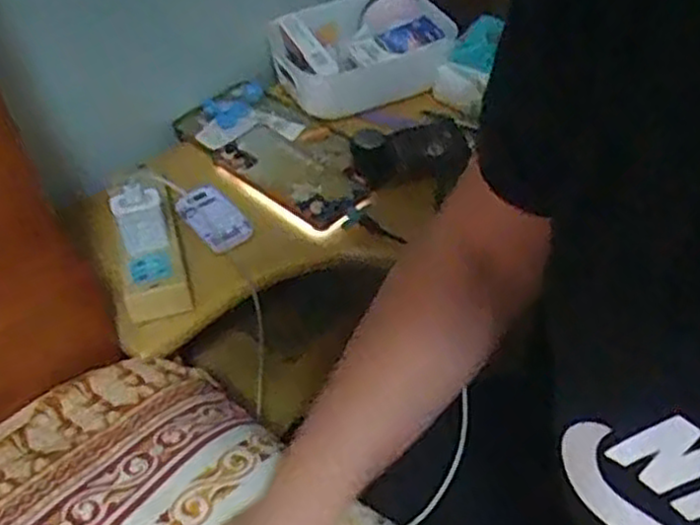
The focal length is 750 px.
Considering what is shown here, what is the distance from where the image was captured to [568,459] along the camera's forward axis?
1.054ft

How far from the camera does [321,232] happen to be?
2.380ft

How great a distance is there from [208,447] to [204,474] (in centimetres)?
2.2

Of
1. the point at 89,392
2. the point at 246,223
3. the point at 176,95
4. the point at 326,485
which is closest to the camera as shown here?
the point at 326,485

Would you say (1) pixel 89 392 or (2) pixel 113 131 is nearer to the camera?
(1) pixel 89 392

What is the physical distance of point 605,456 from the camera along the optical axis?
29.5 cm

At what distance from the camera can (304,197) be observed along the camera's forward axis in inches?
29.32

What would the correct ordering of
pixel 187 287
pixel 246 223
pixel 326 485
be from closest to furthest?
pixel 326 485
pixel 187 287
pixel 246 223

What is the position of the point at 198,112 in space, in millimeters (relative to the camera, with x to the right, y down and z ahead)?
(-171, -169, 850)

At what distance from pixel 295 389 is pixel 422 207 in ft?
0.767

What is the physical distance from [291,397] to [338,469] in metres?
0.371

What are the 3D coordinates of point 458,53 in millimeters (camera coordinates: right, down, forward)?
(129, -248, 879)

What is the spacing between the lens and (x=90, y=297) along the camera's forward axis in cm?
59.9

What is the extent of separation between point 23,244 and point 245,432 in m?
0.211

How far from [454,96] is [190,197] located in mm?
349

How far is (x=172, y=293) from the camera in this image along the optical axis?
65.5 centimetres

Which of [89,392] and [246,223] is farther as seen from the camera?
[246,223]

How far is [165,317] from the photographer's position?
0.658 metres

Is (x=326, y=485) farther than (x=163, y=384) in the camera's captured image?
No

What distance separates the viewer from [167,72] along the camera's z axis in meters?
0.772

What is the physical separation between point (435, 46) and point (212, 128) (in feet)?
0.892

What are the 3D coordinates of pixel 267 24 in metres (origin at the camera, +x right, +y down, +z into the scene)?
(-0.095, -0.276, 0.866)

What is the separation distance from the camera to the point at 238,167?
0.781m
